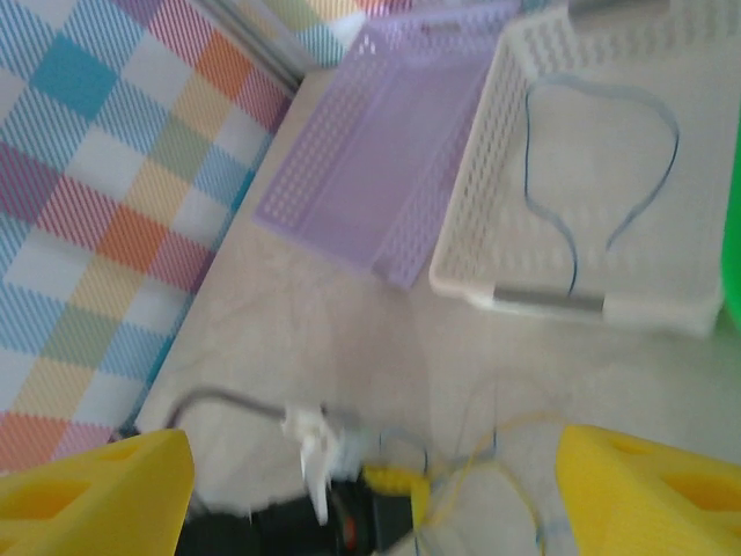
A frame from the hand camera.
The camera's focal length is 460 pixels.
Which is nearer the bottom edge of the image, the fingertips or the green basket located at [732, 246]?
The fingertips are nearer the bottom of the image than the green basket located at [732, 246].
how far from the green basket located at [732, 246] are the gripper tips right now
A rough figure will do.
Something like 28 centimeters.
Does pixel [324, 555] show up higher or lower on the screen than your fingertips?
In the frame, pixel [324, 555] appears lower than the fingertips.
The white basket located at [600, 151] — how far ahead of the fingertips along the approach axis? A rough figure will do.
The white basket located at [600, 151]: 38 centimeters.
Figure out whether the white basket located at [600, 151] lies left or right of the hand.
I'm going with right.
